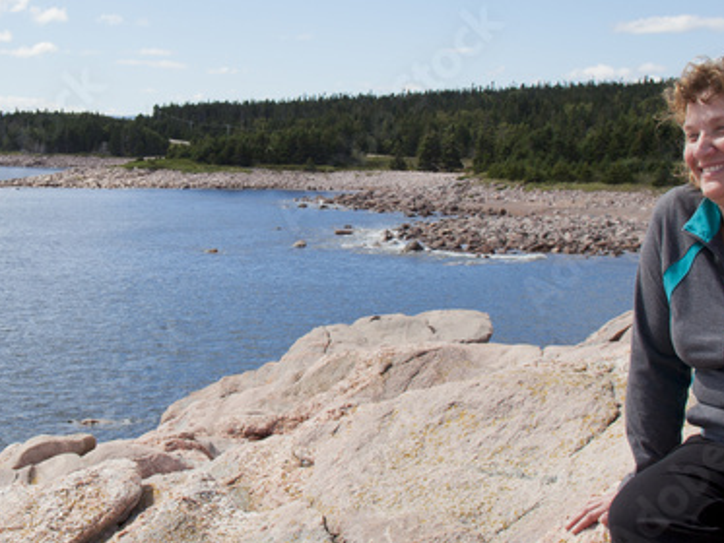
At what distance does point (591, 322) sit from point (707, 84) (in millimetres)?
34599

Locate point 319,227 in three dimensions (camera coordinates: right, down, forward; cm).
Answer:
(-318, -307, 7467)

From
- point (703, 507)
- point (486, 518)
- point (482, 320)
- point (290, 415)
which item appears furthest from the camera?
point (482, 320)

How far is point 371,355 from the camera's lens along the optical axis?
13.0 metres

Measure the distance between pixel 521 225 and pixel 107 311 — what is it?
3962cm

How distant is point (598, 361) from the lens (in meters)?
9.53

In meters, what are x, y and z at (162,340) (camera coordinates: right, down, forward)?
(-6.20, 2.14, 32.45)

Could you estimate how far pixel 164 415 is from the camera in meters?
21.3

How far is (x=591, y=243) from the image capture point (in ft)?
207

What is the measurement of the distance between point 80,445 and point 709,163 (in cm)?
1169

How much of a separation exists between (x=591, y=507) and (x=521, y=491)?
1.71 meters

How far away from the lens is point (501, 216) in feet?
268

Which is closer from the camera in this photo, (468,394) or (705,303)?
(705,303)

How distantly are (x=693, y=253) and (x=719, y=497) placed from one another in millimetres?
1041

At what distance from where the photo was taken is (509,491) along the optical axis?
7621mm

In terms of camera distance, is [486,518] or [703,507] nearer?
[703,507]

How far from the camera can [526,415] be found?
28.2 ft

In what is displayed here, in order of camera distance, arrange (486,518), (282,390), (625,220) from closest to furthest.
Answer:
1. (486,518)
2. (282,390)
3. (625,220)

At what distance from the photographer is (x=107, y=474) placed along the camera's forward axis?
815 centimetres

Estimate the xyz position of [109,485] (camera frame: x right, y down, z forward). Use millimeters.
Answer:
(-1902, 1609, 7908)

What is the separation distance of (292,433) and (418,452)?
1850 millimetres

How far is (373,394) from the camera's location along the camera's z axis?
11.8 m
